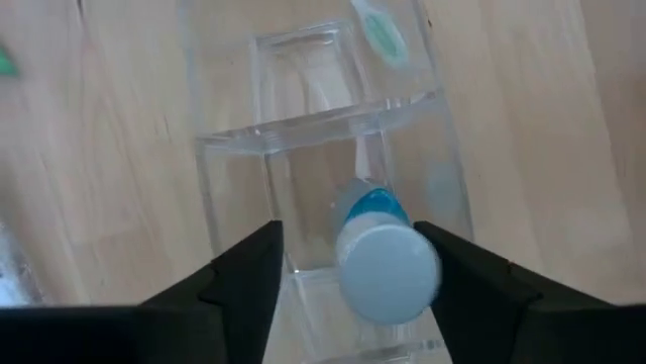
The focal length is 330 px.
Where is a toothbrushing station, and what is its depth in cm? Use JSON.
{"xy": [333, 152], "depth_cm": 16.7}
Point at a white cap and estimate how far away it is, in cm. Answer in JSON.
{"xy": [384, 265], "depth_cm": 7.6}
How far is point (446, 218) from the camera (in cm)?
17.0
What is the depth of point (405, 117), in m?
0.166
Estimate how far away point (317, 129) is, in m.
0.167
